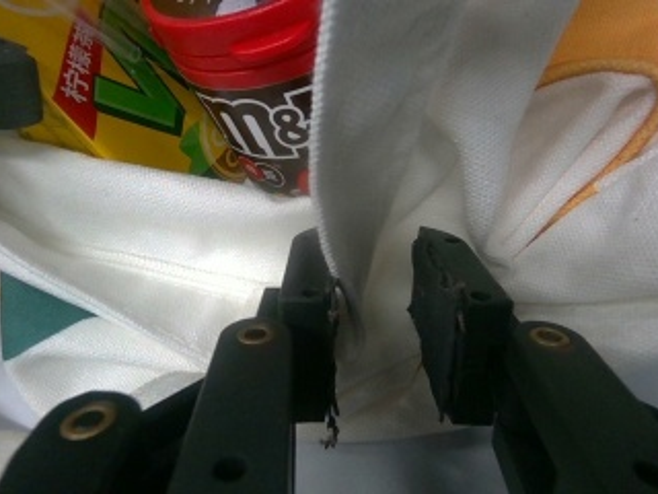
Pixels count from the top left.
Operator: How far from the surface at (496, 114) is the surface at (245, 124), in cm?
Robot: Approximately 5.7 cm.
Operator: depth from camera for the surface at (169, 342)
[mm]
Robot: Approximately 95 mm.
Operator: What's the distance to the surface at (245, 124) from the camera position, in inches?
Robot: Approximately 4.2 in.
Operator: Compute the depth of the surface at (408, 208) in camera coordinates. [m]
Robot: Approximately 0.099 m.
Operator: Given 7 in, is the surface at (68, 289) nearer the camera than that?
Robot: Yes.
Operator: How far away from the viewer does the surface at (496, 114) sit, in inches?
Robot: Approximately 3.7 in.
